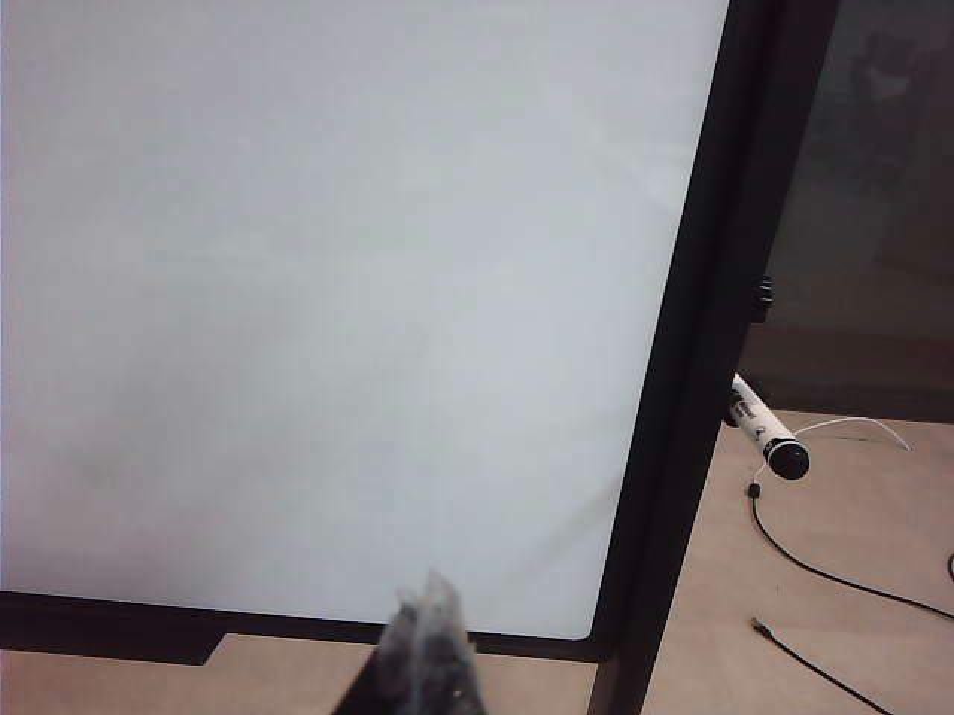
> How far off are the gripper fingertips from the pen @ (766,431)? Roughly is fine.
About 23 cm
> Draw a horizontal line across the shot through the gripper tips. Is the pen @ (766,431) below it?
No
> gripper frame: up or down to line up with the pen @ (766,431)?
Down
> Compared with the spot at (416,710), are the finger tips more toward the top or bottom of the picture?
Top
